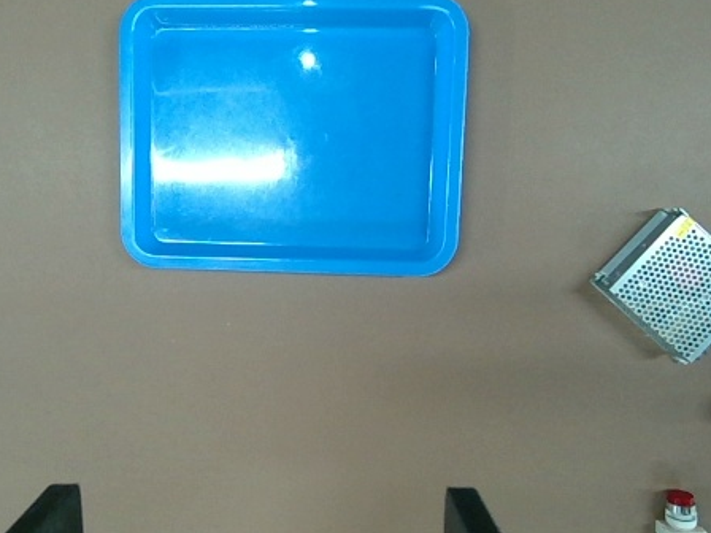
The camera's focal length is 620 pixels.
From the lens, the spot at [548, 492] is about 66 cm away.
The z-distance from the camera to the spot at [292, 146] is 62 cm.
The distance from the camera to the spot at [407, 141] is 63 cm.
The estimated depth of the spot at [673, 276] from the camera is 60 cm.
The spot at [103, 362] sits 64 cm from the camera.
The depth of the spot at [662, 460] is 66 cm.
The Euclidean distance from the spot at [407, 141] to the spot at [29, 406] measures 50 cm.
